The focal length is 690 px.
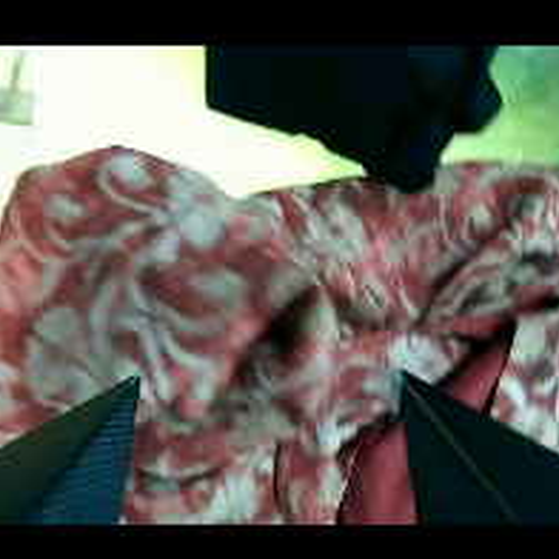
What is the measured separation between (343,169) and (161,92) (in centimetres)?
15.4

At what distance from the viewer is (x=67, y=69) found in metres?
0.454

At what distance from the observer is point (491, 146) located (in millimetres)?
608

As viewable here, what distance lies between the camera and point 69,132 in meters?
0.449

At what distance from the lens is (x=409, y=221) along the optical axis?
0.510 meters

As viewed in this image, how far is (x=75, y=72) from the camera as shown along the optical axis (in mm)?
456

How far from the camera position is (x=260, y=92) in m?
0.474

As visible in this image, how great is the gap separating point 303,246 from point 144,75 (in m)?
0.163

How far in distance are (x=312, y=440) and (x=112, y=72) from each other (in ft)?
0.917

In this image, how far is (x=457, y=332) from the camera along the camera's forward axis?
484 mm

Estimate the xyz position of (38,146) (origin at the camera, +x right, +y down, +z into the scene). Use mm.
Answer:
(-156, -86, 439)

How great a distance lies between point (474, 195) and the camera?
51.2cm

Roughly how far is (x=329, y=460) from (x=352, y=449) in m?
0.027

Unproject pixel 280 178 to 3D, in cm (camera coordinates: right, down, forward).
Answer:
(0.1, -7.5, 51.3)

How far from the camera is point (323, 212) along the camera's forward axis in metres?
0.495

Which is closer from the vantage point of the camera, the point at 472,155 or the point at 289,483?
the point at 289,483

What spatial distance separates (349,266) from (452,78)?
141 millimetres

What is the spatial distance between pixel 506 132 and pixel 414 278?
200 millimetres

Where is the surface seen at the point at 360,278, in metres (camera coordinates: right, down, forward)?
(0.057, -0.001, 0.482)
